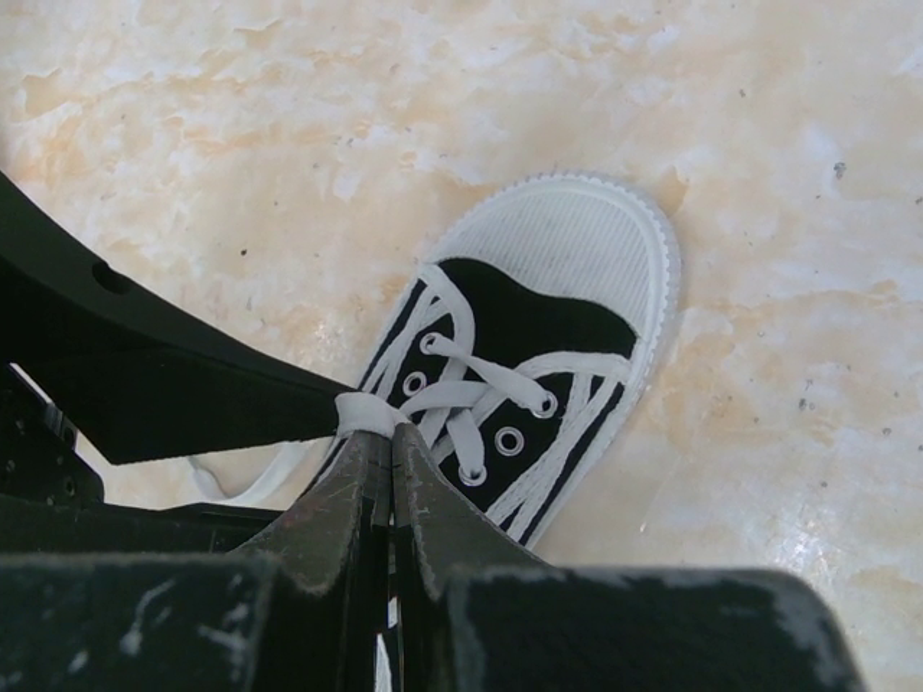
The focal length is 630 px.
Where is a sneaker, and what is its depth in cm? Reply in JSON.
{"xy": [515, 356], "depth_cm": 20.2}
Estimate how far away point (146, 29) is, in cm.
34.2
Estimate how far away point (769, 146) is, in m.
0.225
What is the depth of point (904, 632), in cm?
19.2
